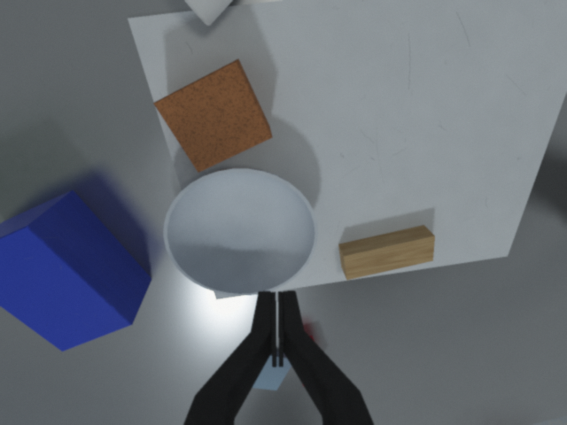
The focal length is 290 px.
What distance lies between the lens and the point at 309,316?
35.5cm

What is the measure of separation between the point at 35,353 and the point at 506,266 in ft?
1.874

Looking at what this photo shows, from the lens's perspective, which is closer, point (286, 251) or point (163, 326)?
point (286, 251)

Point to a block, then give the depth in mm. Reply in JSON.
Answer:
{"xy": [386, 251], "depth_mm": 286}

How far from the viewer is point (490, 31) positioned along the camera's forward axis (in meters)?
0.217

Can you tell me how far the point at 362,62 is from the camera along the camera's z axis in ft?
0.719

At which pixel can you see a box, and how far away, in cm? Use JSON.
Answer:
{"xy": [215, 116], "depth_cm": 19.2}

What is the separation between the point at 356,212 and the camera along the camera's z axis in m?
0.285

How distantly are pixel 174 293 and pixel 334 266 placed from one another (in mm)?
179

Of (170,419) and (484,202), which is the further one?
(170,419)

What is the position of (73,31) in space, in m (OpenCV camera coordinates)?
(-0.142, -0.122, 0.194)

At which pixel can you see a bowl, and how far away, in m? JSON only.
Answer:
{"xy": [240, 231], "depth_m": 0.278}

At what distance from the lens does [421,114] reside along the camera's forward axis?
0.798 ft

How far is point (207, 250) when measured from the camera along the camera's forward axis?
27.8cm

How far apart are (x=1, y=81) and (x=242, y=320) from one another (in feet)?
1.003

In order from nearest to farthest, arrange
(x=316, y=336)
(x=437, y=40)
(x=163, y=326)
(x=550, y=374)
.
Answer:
(x=437, y=40), (x=163, y=326), (x=316, y=336), (x=550, y=374)

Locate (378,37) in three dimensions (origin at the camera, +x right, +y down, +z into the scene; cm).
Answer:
(7.0, -12.9, 21.2)

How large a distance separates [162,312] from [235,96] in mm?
260

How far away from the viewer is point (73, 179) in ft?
0.797

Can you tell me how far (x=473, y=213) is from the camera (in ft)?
0.985
